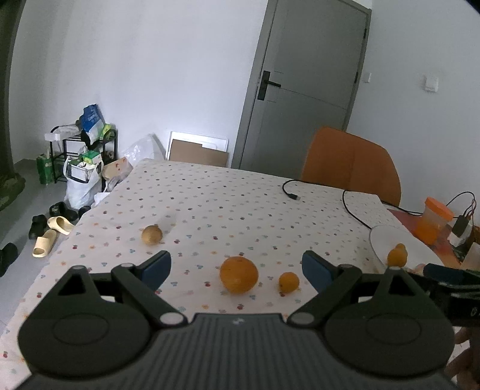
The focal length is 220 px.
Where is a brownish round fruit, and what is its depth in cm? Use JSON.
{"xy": [151, 235], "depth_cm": 26.6}
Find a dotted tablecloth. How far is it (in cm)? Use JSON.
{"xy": [228, 204], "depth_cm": 41.0}
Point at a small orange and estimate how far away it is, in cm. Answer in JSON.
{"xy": [289, 282], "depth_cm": 24.4}
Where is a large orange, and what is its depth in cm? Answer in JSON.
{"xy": [238, 274], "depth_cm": 22.5}
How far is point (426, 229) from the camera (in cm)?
44.2
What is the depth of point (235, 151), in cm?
173.4
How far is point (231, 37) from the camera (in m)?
1.32
